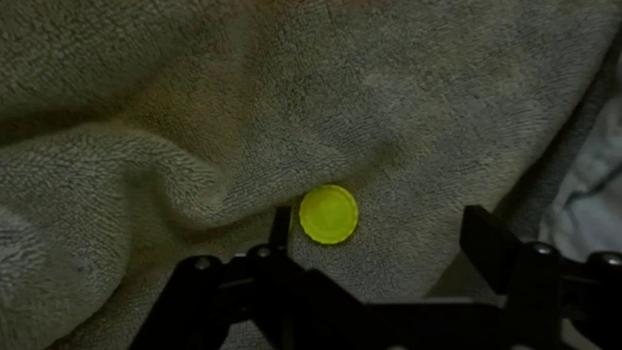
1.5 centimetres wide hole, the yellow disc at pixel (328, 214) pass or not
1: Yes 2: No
2: No
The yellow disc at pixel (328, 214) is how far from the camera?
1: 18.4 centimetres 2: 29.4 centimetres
1: 18.4 centimetres
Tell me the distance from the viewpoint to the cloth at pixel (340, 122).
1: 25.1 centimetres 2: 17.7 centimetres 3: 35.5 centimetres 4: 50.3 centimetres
2: 17.7 centimetres
